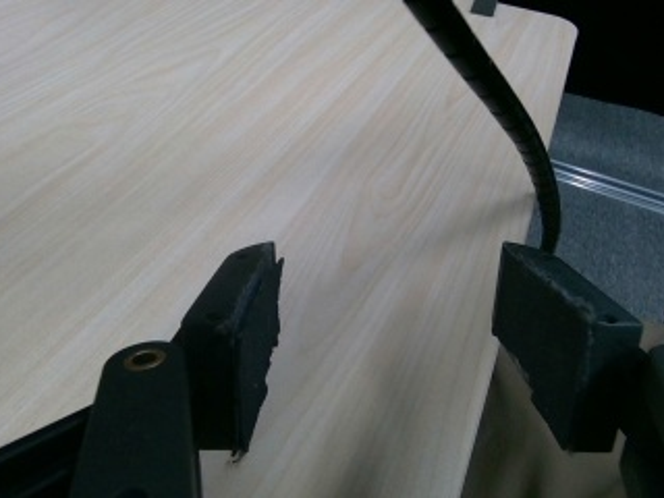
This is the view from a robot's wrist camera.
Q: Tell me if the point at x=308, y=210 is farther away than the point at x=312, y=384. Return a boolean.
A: true
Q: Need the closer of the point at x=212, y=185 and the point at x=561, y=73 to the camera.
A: the point at x=212, y=185
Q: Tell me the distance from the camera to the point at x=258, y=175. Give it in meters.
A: 0.238 m
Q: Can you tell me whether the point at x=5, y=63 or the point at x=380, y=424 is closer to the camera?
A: the point at x=380, y=424
